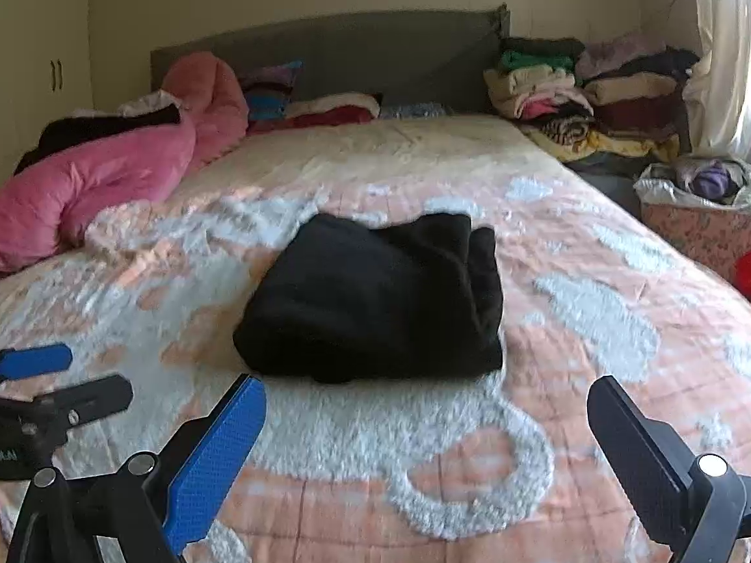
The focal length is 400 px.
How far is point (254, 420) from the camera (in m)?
0.101
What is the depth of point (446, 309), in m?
0.262
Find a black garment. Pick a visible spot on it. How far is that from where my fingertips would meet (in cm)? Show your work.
Where the fingertips would meet: at (429, 380), depth ≈ 12.9 cm
Black garment: at (402, 301), depth ≈ 28.1 cm
Forward = object depth − fingertip depth = 28.1 − 12.9 = 15.2 cm
Right of the fingertips ≈ -1.8 cm
Down from the fingertips ≈ -1.4 cm
Total distance = √(forward² + right² + down²) = √(15.2² + (-1.8)² + (-1.4)²) = 15.4 cm
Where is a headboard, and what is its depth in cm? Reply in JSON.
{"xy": [406, 55], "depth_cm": 190.9}
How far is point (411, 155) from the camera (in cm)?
104.7
